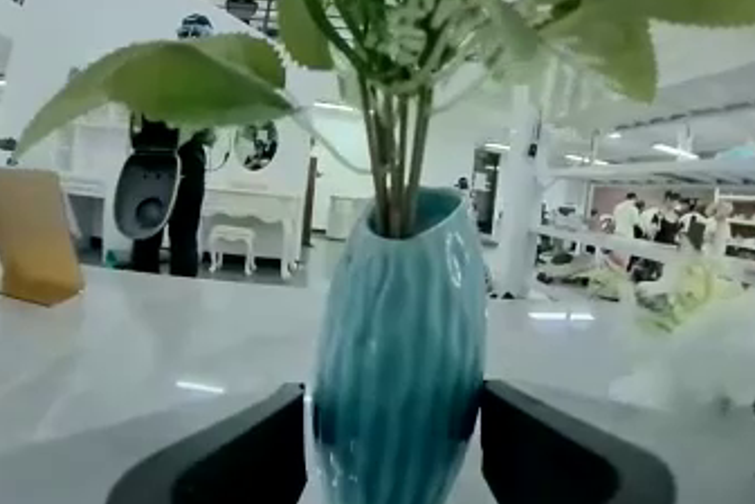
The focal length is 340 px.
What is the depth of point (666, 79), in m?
1.361
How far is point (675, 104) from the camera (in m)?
1.597
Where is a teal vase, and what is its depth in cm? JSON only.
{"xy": [394, 329], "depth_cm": 8.4}
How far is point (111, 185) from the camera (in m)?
2.698
